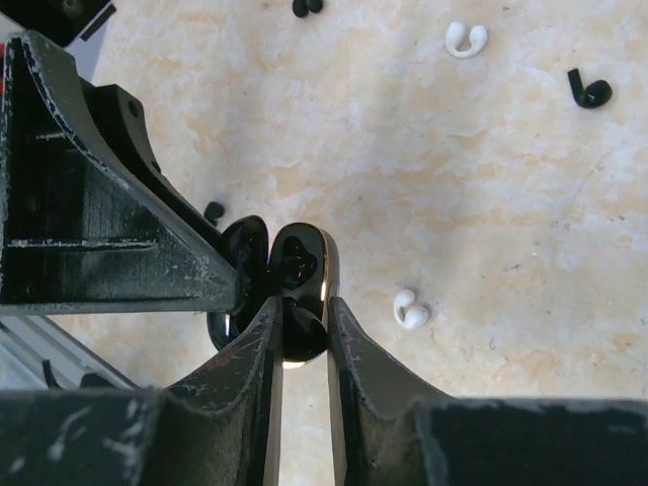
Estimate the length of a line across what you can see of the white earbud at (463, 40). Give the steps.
Physical size ≈ 2.7 cm
Opposite edges: (444, 38), (484, 44)
Size in the image = √((484 − 444)² + (44 − 38)²) = 40 px
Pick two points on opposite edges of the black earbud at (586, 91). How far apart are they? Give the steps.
Physical size ≈ 2.4 cm
Opposite edges: (570, 84), (608, 100)
Size in the image = √((608 − 570)² + (100 − 84)²) = 41 px
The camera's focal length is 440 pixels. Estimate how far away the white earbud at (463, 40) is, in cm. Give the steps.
Distance from the camera = focal length × physical size / size in the image = 440 × 2.7 / 40 = 29.7 cm
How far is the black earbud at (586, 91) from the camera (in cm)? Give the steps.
Distance from the camera = focal length × physical size / size in the image = 440 × 2.4 / 41 = 25.8 cm
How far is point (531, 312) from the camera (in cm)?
27.5
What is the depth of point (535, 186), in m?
0.280
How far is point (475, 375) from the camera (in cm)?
28.8
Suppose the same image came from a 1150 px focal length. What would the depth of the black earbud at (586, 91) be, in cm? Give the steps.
Distance from the camera = focal length × physical size / size in the image = 1150 × 2.4 / 41 = 67.3 cm
